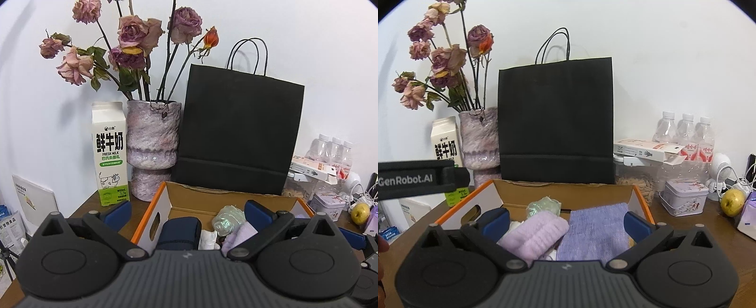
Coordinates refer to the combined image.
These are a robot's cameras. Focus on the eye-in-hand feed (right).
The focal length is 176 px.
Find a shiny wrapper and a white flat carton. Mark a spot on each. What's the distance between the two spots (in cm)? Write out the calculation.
Shiny wrapper: pixel (545, 205), depth ≈ 30.9 cm
White flat carton: pixel (645, 148), depth ≈ 31.8 cm
Offset across the image ≈ 21.9 cm
Depth offset = 31.8 - 30.9 = 0.9 cm
Total distance = √(offset across the image² + depth offset²) = √(21.9² + 0.9²) = 21.9 cm
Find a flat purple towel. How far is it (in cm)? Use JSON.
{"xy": [598, 231], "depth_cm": 23.4}
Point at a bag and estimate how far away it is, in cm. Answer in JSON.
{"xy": [555, 118], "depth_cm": 34.2}
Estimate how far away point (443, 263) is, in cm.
4.6
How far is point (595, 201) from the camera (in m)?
0.364
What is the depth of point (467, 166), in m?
0.391
